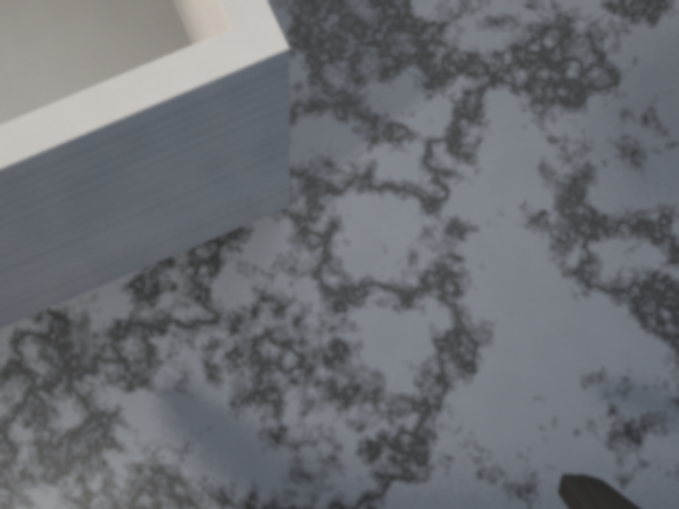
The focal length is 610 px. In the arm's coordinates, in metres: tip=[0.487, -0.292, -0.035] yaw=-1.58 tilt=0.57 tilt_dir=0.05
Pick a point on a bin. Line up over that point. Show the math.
Bin: pixel (48, 167)
Going straight down, the gripper lands at: (274, 459)
Offset right in the image ~ -0.037 m
Offset up in the image ~ 0.056 m
Image right, in the arm's axes = (cos(yaw), sin(yaw)) = (cos(-1.58), sin(-1.58)) = (-0.009, -1.000)
Image up, in the arm's axes = (-sin(yaw), cos(yaw)) = (1.000, -0.009)
Move = offset right * image right + offset up * image up = -0.037 * (-0.009, -1.000) + 0.056 * (1.000, -0.009) = (0.056, 0.036) m
Target = tip + move = (0.487, -0.292) + (0.056, 0.036) = (0.543, -0.256) m
Length of the move = sqrt(0.056**2 + 0.036**2) = 0.067 m
Lined up before the move (within 0.02 m)? 0.067 >= 0.02, so no
